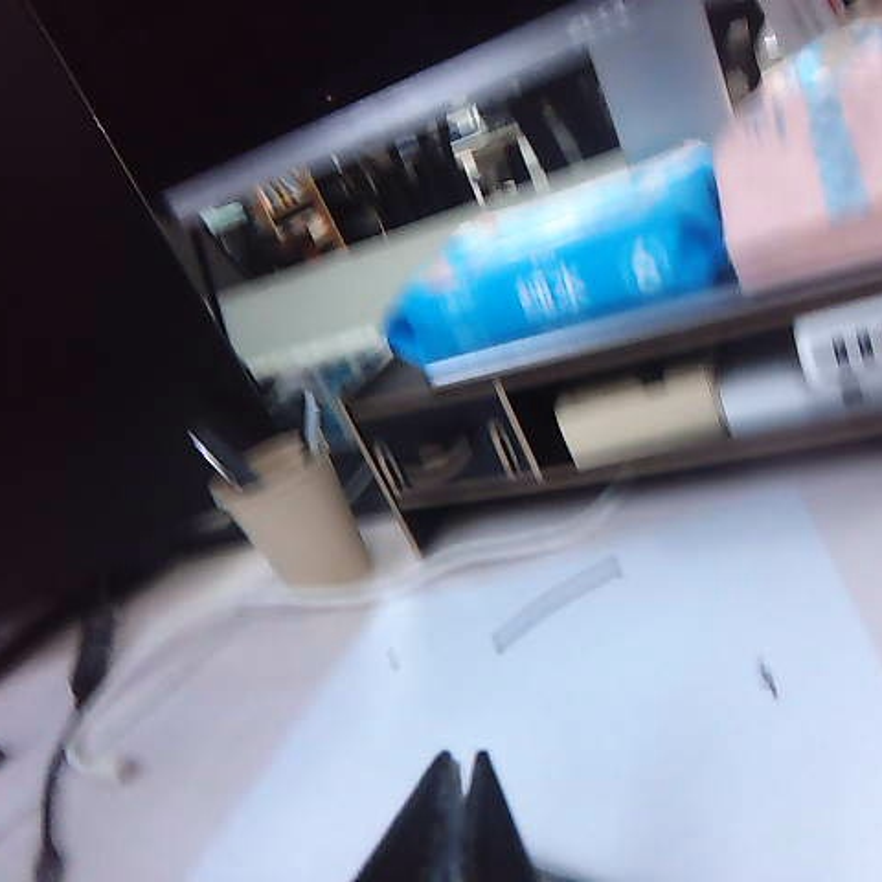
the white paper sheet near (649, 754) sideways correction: 4.6 centimetres to the right
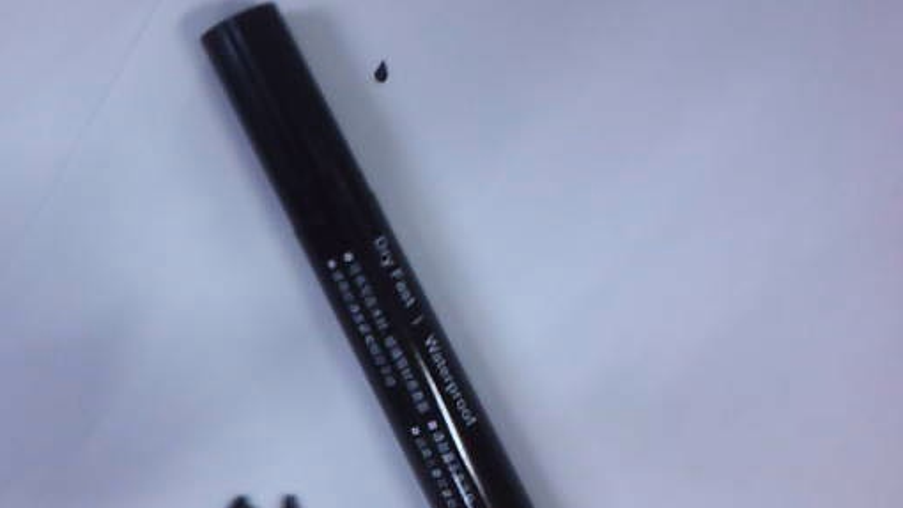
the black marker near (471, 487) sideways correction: 3.0 centimetres to the right
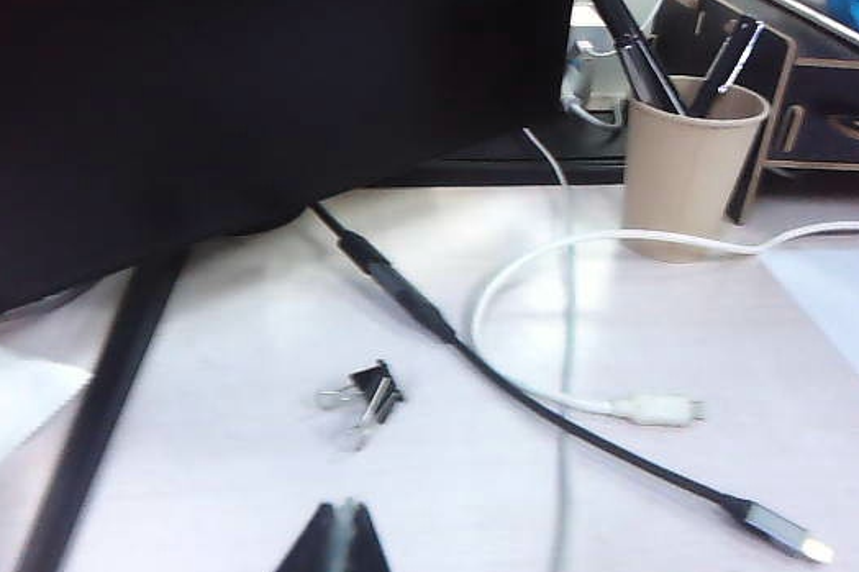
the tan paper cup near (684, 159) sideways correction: 15.1 centimetres to the right
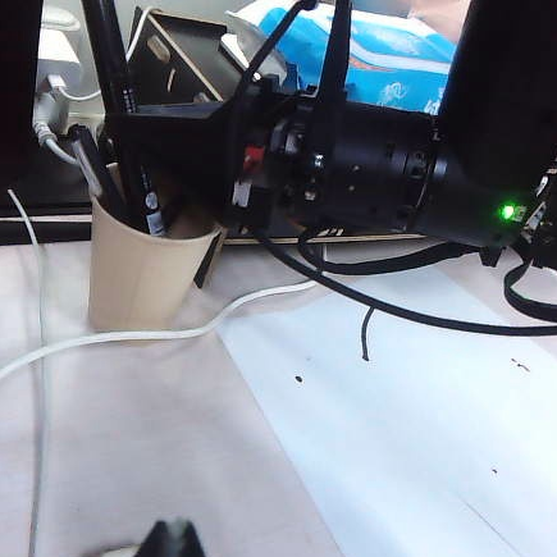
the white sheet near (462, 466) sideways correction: 15.3 centimetres to the right
